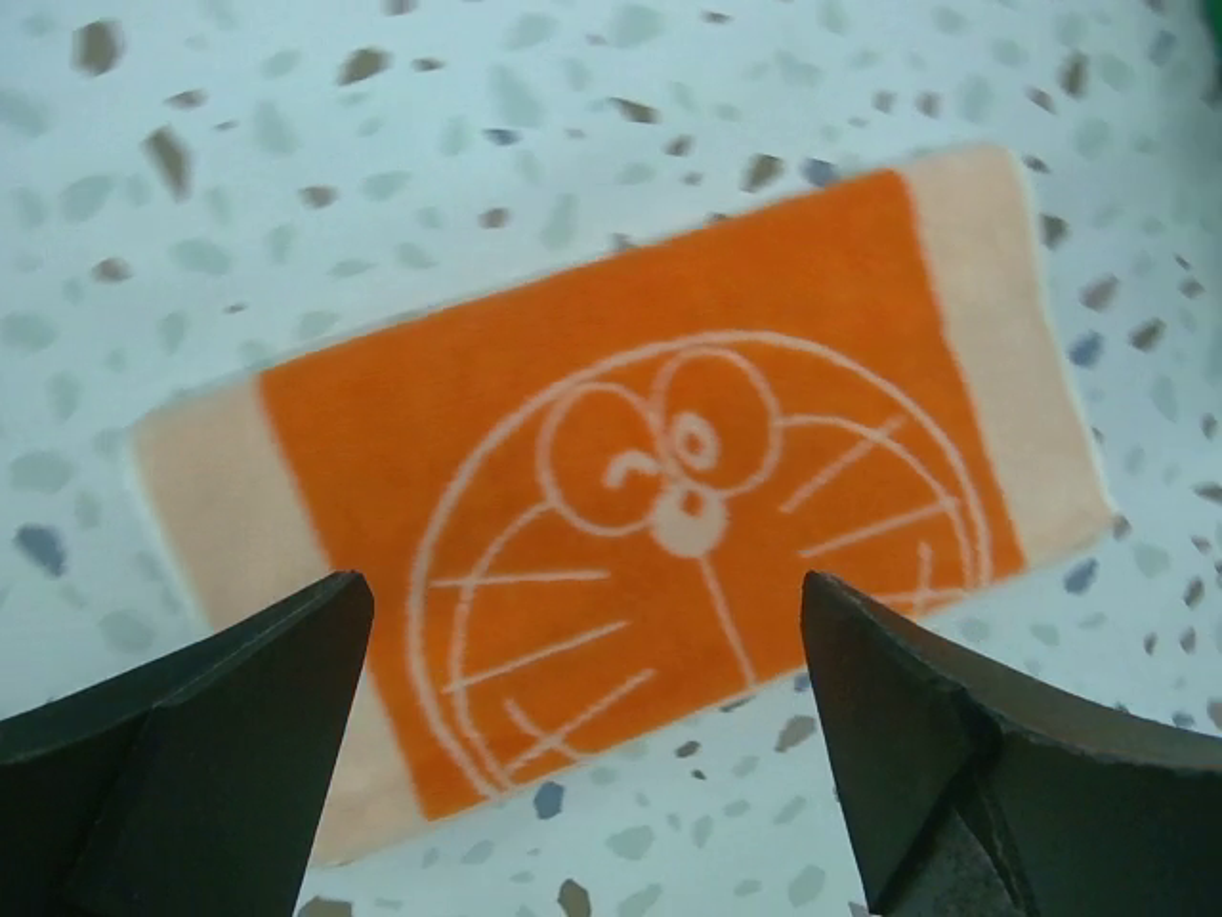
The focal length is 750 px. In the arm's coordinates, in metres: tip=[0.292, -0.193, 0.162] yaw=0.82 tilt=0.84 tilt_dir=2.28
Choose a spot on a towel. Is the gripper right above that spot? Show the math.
Towel: pixel (583, 476)
Spot straight below the gripper: (554, 527)
Error right in the image ≈ 0.011 m
Error up in the image ≈ 0.018 m
Image right, in the arm's axes = (cos(yaw), sin(yaw)) = (cos(0.82), sin(0.82)) = (0.682, 0.731)
Image up, in the arm's axes = (-sin(yaw), cos(yaw)) = (-0.731, 0.682)
Move = error right × image right + error up × image up = 0.011 × (0.682, 0.731) + 0.018 × (-0.731, 0.682) = (-0.006, 0.020) m
New position = tip + move = (0.292, -0.193) + (-0.006, 0.020) = (0.286, -0.173) m
Length of the move = √((-0.006)² + 0.020²) = 0.021 m
Lined up (within 0.02 m)? 0.021 ≥ 0.02, so no
